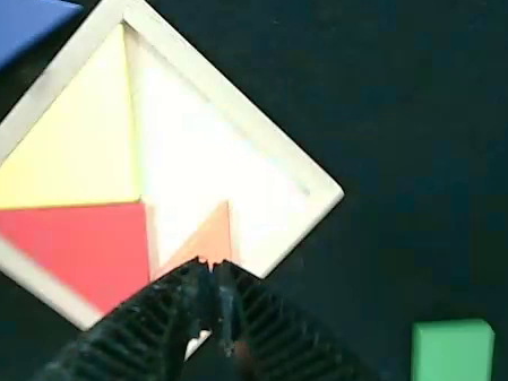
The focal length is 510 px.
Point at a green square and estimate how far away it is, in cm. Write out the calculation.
Location: (454, 356)
Opposite edges: (411, 360), (492, 360)
Size in the image = 492 - 411 = 81 px
True size: about 3.8 cm
Depth = focal length * true size / size in the image = 510 * 3.8 / 81 = 23.9 cm
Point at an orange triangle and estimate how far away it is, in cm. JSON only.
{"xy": [204, 240], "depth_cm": 22.7}
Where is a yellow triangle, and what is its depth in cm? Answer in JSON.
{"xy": [71, 146], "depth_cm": 21.2}
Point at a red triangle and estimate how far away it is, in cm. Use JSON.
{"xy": [71, 247], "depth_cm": 22.0}
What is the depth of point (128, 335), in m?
0.102
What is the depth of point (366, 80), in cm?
21.9
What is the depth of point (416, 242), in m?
0.239
